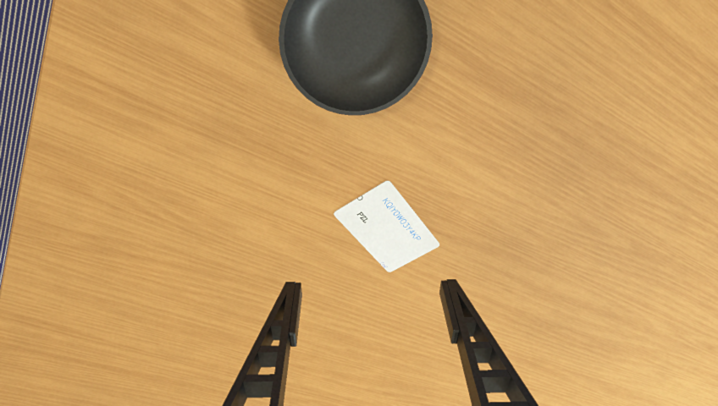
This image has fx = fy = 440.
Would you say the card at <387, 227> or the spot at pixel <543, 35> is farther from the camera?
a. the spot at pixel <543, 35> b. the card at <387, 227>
b
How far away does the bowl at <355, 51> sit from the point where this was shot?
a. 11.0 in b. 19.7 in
a
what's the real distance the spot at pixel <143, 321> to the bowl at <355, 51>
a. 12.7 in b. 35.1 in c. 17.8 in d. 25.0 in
a
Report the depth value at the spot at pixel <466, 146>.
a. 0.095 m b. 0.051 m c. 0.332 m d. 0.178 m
c
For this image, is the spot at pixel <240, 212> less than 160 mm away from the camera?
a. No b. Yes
a
